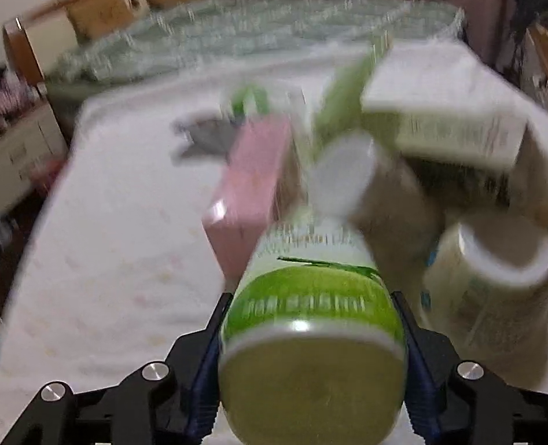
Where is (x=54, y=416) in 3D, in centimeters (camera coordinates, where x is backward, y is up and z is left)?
(-5.8, -4.2, 4.9)

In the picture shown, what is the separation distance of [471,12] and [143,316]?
3118mm

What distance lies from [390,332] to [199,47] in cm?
165.8

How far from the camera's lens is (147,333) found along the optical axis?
205mm

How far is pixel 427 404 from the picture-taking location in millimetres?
67

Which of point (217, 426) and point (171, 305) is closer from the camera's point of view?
point (217, 426)

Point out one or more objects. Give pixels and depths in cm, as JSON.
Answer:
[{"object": "white jar", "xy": [490, 287], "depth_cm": 13.8}, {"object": "green-and-white box", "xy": [449, 124], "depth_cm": 17.1}, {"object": "bench", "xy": [107, 298], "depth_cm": 22.9}, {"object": "green bottle", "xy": [313, 356], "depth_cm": 7.9}, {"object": "pink carton", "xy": [252, 188], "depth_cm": 21.1}]

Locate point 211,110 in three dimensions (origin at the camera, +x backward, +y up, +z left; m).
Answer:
(-0.424, 0.138, 0.079)

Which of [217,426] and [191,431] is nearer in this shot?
[191,431]

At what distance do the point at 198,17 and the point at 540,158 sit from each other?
8.256ft

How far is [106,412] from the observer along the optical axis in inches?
2.63

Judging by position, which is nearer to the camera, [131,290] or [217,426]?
[217,426]

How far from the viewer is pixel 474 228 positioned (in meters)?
0.161

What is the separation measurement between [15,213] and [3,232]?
0.156 m

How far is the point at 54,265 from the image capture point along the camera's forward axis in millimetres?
262

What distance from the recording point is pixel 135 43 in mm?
1758

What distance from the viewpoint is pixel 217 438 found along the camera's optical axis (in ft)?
0.502

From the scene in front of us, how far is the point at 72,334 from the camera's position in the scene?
209 millimetres
